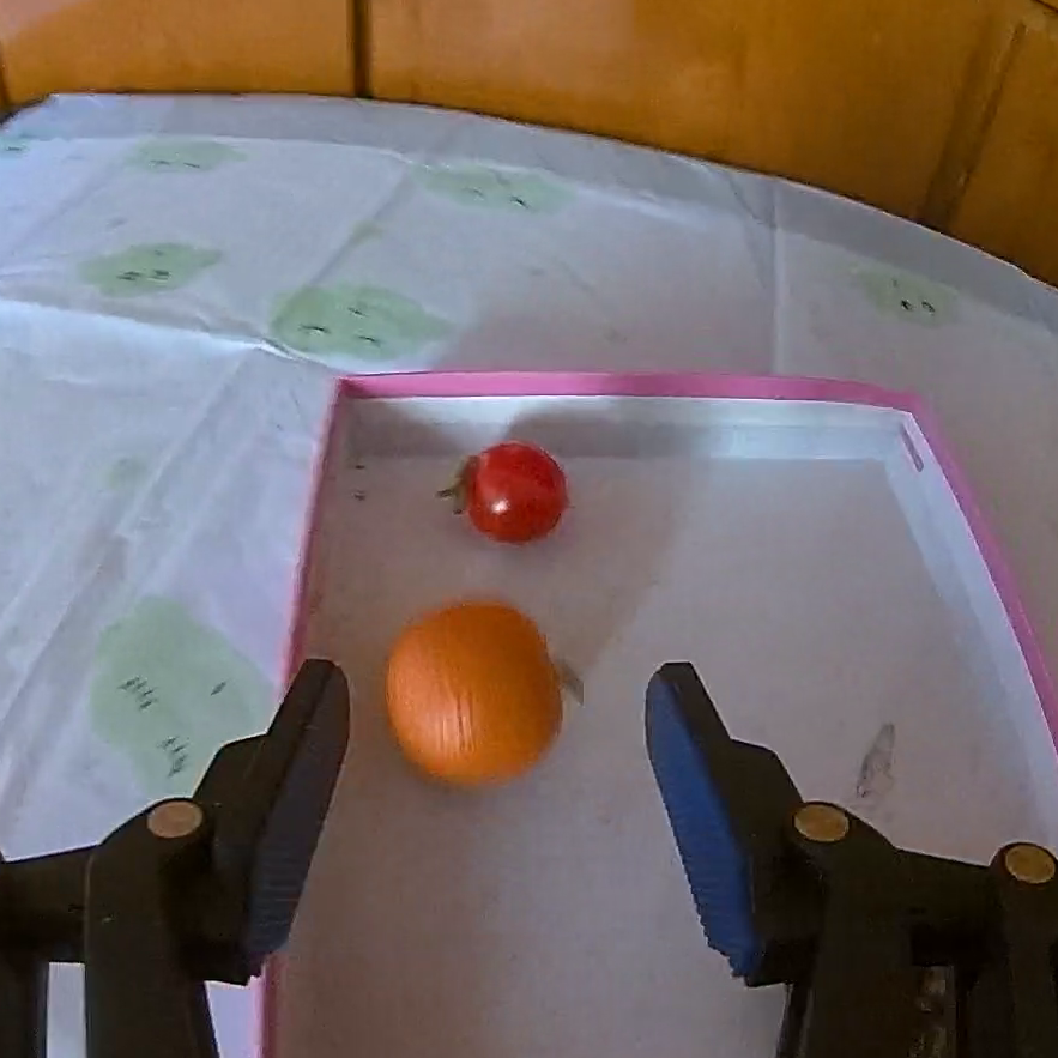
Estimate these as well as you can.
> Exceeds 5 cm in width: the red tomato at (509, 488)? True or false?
false
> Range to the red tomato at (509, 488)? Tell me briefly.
19.0 cm from the camera.
